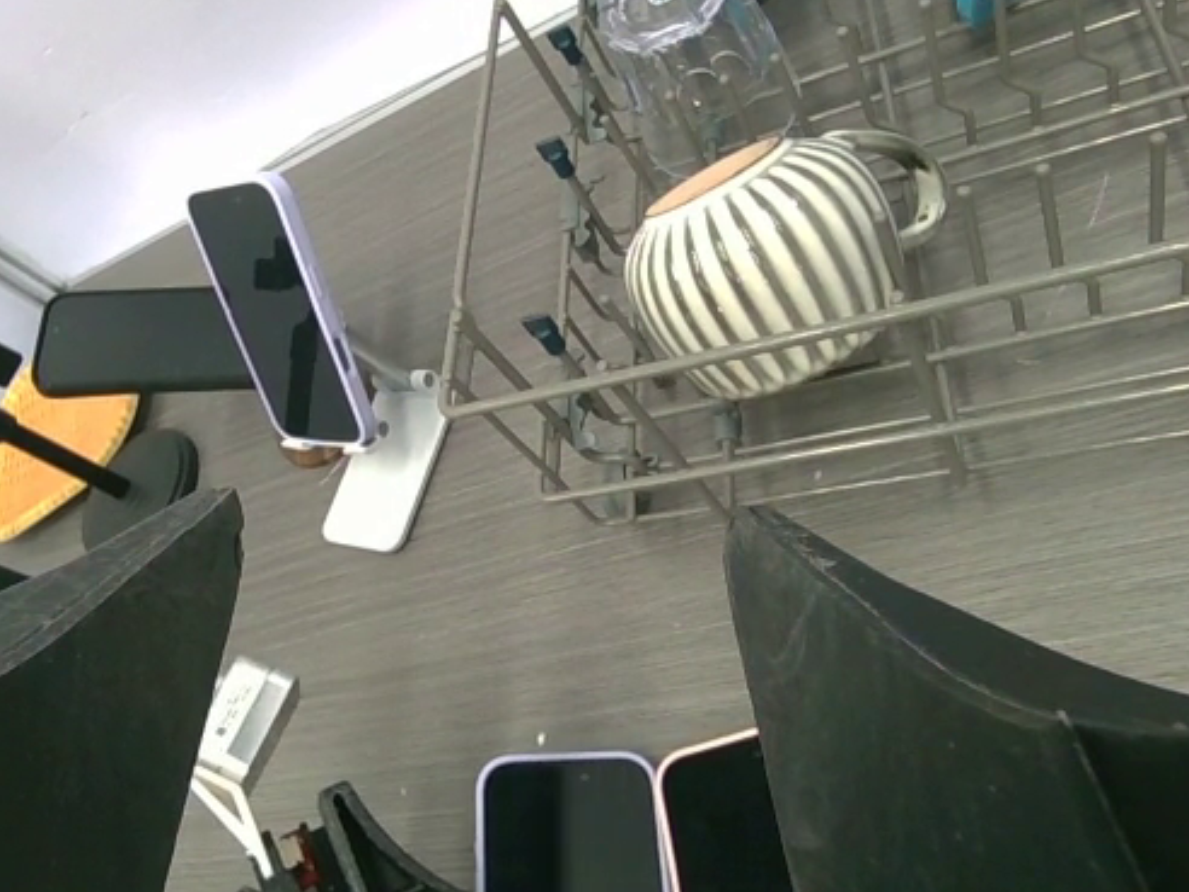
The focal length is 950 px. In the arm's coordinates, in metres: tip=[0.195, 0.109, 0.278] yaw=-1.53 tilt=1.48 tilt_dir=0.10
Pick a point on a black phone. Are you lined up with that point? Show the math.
Black phone: at (571, 854)
Spot straight below the gripper: (919, 815)
Error right in the picture ≈ -0.136 m
Error up in the picture ≈ -0.002 m
Picture right, in the arm's axes = (cos(yaw), sin(yaw)) = (cos(-1.53), sin(-1.53)) = (0.041, -0.999)
Picture up, in the arm's axes = (-sin(yaw), cos(yaw)) = (0.999, 0.041)
Move = error right × picture right + error up × picture up = -0.136 × (0.041, -0.999) + (-0.002) × (0.999, 0.041) = (-0.008, 0.136) m
New position = tip + move = (0.195, 0.109) + (-0.008, 0.136) = (0.187, 0.245) m
Length of the move = √((-0.008)² + 0.136²) = 0.136 m
Lined up (within 0.02 m)? 0.136 ≥ 0.02, so no
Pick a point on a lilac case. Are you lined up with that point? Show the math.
Lilac case: at (329, 320)
Spot straight below the gripper: (919, 815)
Error right in the picture ≈ -0.201 m
Error up in the picture ≈ 0.236 m
Picture right, in the arm's axes = (cos(yaw), sin(yaw)) = (cos(-1.53), sin(-1.53)) = (0.041, -0.999)
Picture up, in the arm's axes = (-sin(yaw), cos(yaw)) = (0.999, 0.041)
Move = error right × picture right + error up × picture up = -0.201 × (0.041, -0.999) + 0.236 × (0.999, 0.041) = (0.228, 0.210) m
New position = tip + move = (0.195, 0.109) + (0.228, 0.210) = (0.423, 0.319) m
Length of the move = √(0.228² + 0.210²) = 0.310 m
Lined up (within 0.02 m)? 0.310 ≥ 0.02, so no
